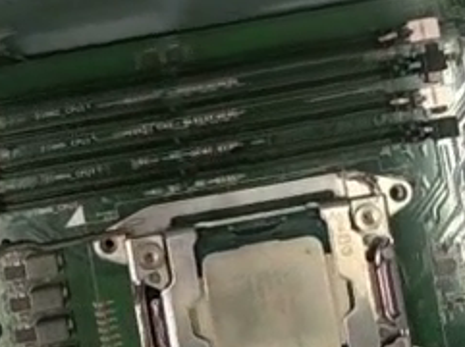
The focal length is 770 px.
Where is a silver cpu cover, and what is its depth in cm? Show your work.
Position in the image: (278, 276)
Edges: (144, 332), (401, 287)
Size in the image = √((401 − 144)² + (332 − 287)²) = 261 px
Physical size ≈ 8.1 cm
Depth = focal length × physical size / size in the image = 770 × 8.1 / 261 = 23.9 cm
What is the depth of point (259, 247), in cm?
23.7
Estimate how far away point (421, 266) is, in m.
0.245
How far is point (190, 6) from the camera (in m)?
0.214
